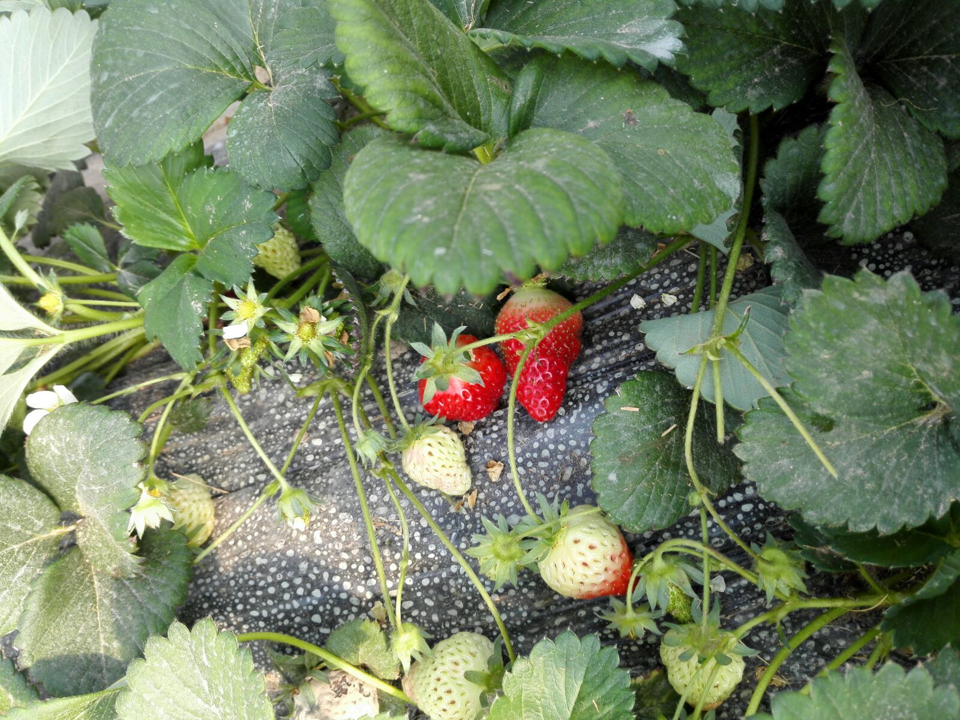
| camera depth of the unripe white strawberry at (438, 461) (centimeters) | 33 |
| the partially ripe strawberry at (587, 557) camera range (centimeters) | 31 |
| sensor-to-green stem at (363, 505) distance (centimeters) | 34 |
